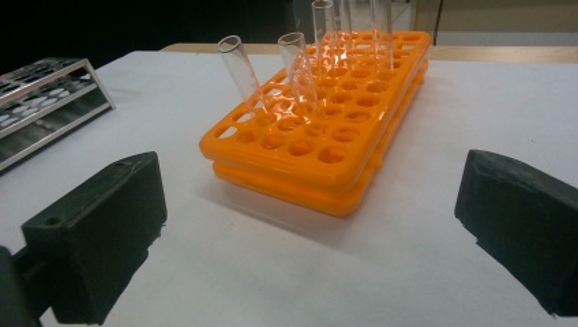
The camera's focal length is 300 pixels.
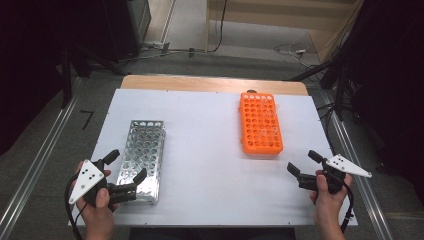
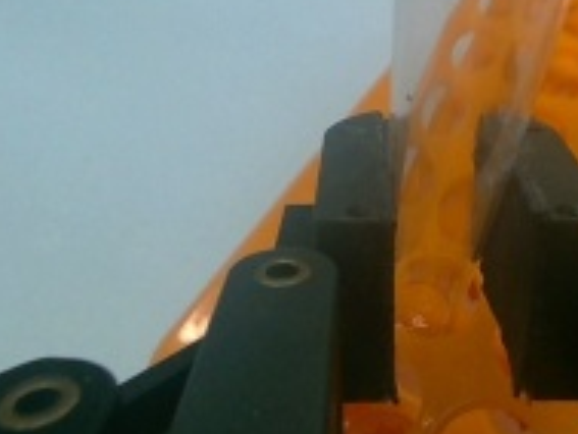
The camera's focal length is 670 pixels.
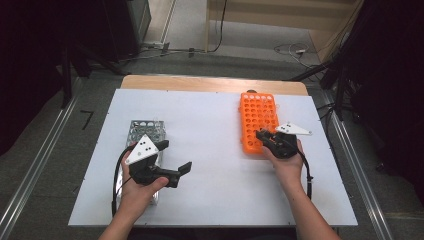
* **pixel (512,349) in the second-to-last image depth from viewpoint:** 8.3 centimetres
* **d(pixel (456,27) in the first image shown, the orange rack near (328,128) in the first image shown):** 141.4 centimetres
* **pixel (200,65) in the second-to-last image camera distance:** 25.5 centimetres
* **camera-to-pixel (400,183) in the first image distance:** 22.4 centimetres
